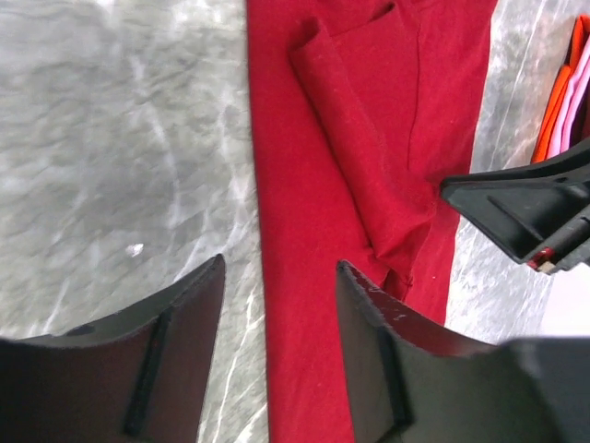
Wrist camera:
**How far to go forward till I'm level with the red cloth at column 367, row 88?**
about 14.6 centimetres

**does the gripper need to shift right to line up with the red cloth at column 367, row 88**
yes

